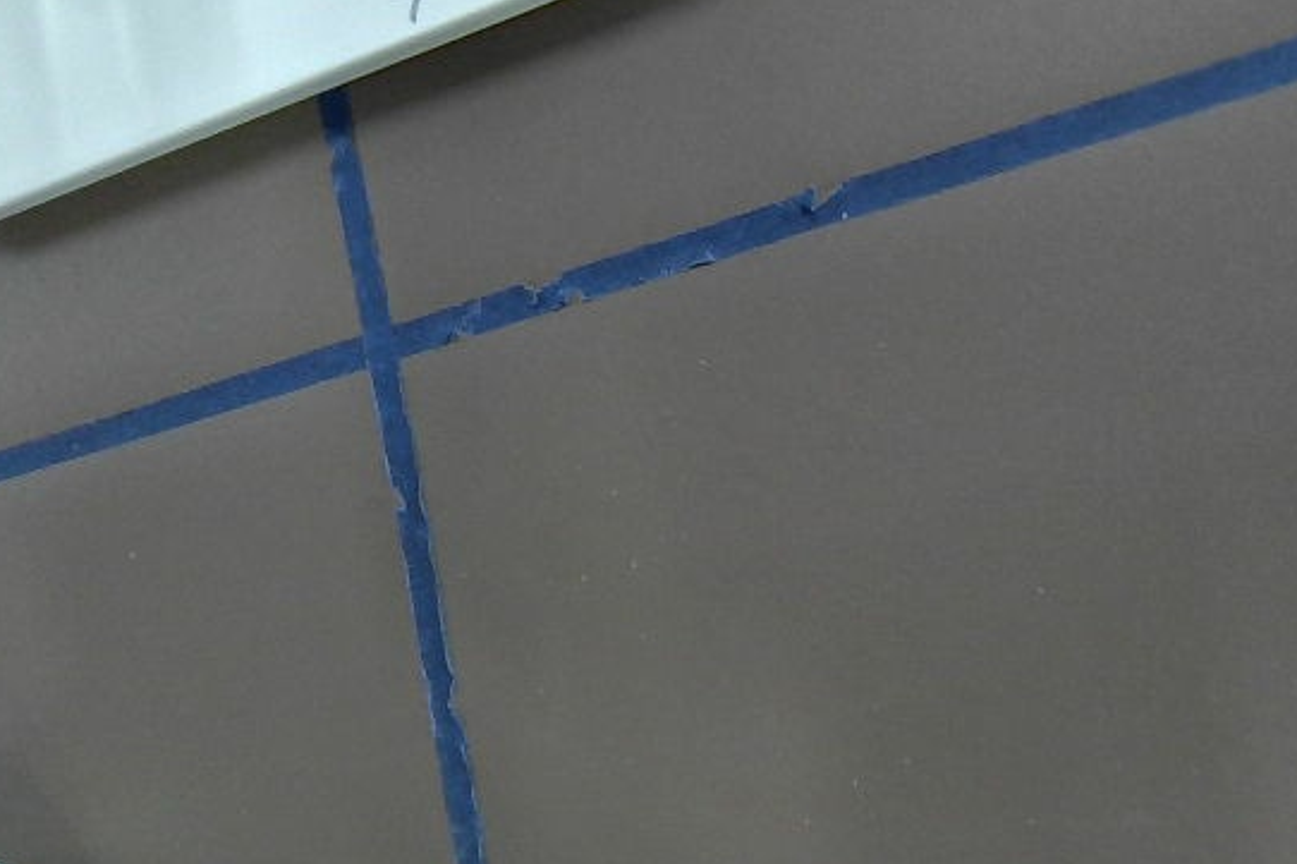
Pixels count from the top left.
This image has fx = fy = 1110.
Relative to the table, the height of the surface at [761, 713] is 0.00 meters.
